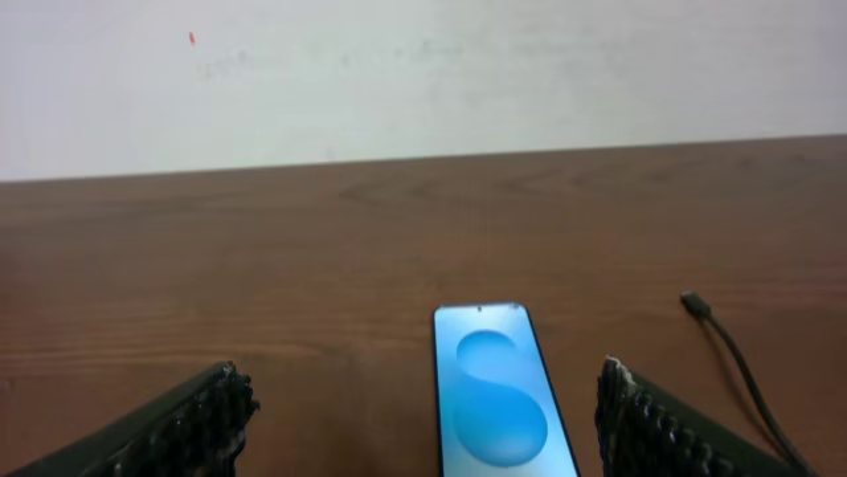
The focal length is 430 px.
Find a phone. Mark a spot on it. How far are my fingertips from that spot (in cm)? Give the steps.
Where the fingertips would meet: at (422, 391), depth ≈ 9.5 cm
Phone: at (500, 424), depth ≈ 25.1 cm
Ahead = object depth - fingertip depth = 25.1 - 9.5 = 15.6 cm
Right of the fingertips ≈ 4.4 cm
Down from the fingertips ≈ 7.5 cm
Distance = sqrt(ahead^2 + right^2 + down^2) = sqrt(15.6^2 + 4.4^2 + 7.5^2) = 17.9 cm
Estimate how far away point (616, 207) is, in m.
0.482
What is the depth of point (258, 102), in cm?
54.4
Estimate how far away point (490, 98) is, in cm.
57.5
